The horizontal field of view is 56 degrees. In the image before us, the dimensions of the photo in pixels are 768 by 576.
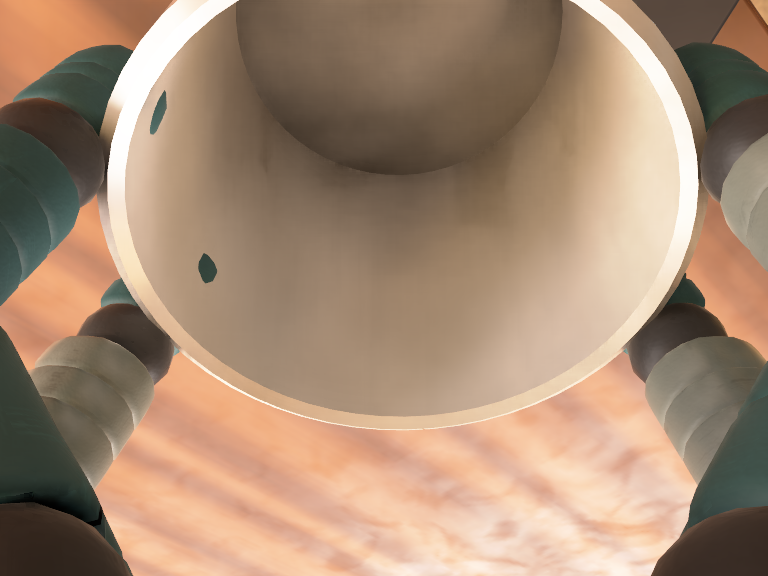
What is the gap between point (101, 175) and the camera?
100 mm

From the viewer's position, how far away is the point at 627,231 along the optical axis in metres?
0.125

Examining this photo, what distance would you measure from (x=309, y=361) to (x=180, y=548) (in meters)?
0.342

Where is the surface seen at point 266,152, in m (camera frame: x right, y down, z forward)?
(-0.029, -0.033, 0.176)

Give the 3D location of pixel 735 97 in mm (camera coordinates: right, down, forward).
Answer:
(47, -26, 97)

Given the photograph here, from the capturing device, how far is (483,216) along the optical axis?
0.570ft

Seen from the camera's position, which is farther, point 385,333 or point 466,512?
point 466,512

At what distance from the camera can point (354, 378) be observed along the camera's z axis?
141 mm

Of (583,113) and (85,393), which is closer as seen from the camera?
(85,393)

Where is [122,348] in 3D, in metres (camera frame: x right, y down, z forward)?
(-0.041, 0.010, 0.114)

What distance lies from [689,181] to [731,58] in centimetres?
2.0

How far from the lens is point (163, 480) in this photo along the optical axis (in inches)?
15.27

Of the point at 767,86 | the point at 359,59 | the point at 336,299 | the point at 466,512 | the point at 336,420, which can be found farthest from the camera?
the point at 466,512

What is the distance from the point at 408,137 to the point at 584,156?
56mm

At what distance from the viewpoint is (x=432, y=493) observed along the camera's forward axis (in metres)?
0.394

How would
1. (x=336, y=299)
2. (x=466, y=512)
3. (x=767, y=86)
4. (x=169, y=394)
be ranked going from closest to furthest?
(x=767, y=86) → (x=336, y=299) → (x=169, y=394) → (x=466, y=512)

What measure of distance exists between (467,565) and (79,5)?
36.9cm

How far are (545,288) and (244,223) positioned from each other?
0.211 ft

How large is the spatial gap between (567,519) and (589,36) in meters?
0.327

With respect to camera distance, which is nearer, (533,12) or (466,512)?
(533,12)

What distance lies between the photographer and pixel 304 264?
6.31 inches

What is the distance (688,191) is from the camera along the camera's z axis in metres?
0.102

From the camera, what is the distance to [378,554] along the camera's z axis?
43.5 centimetres
